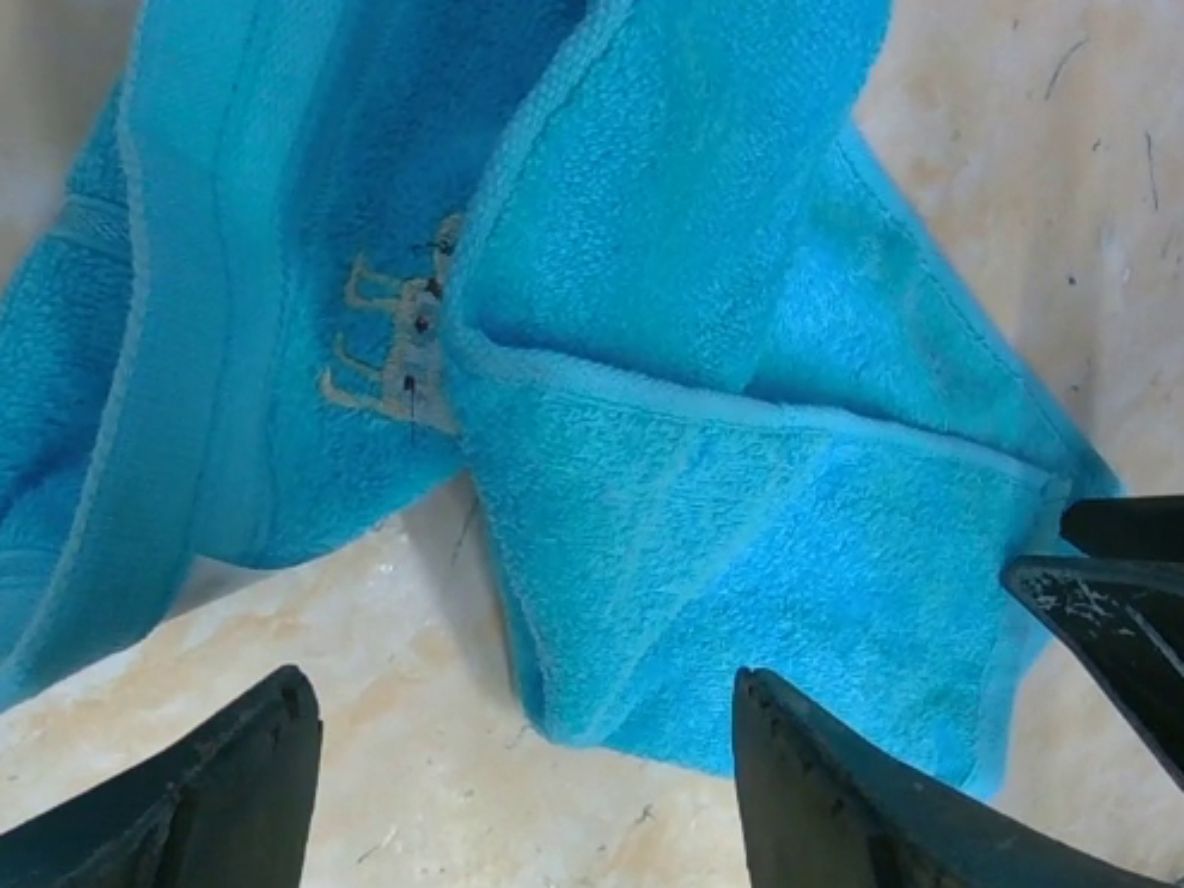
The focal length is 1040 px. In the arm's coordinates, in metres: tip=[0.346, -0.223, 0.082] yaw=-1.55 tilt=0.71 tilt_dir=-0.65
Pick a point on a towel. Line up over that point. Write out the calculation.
Towel: pixel (496, 233)
Going straight down, the gripper lands at: (359, 559)
Gap right in the picture ≈ 0.012 m
Gap up in the picture ≈ 0.063 m
Picture right, in the arm's axes = (cos(yaw), sin(yaw)) = (cos(-1.55), sin(-1.55)) = (0.021, -1.000)
Picture up, in the arm's axes = (-sin(yaw), cos(yaw)) = (1.000, 0.021)
Move = gap right × picture right + gap up × picture up = 0.012 × (0.021, -1.000) + 0.063 × (1.000, 0.021) = (0.063, -0.011) m
New position = tip + move = (0.346, -0.223) + (0.063, -0.011) = (0.409, -0.234) m
Distance to move = √(0.063² + (-0.011)²) = 0.064 m
Already lined up (within 0.02 m)? 0.064 ≥ 0.02, so no
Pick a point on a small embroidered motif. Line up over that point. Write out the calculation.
Small embroidered motif: pixel (405, 396)
Going straight down, the gripper lands at: (359, 559)
Gap right in the picture ≈ 0.004 m
Gap up in the picture ≈ 0.035 m
Picture right, in the arm's axes = (cos(yaw), sin(yaw)) = (cos(-1.55), sin(-1.55)) = (0.021, -1.000)
Picture up, in the arm's axes = (-sin(yaw), cos(yaw)) = (1.000, 0.021)
Move = gap right × picture right + gap up × picture up = 0.004 × (0.021, -1.000) + 0.035 × (1.000, 0.021) = (0.035, -0.003) m
New position = tip + move = (0.346, -0.223) + (0.035, -0.003) = (0.381, -0.226) m
Distance to move = √(0.035² + (-0.003)²) = 0.035 m
Already lined up (within 0.02 m)? 0.035 ≥ 0.02, so no
